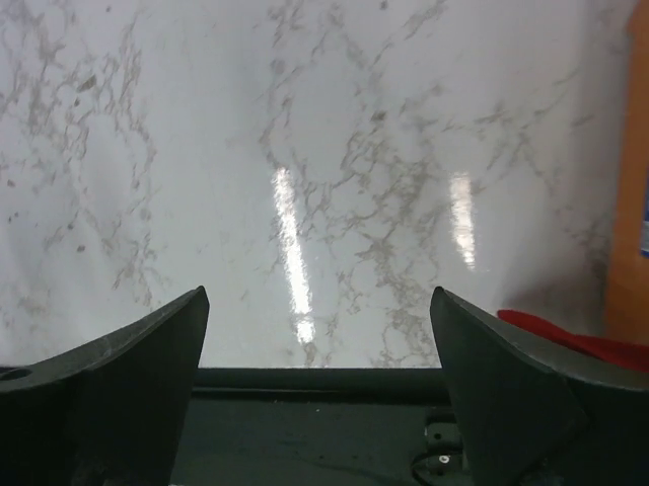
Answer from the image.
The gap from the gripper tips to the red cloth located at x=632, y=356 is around 18.0 centimeters.
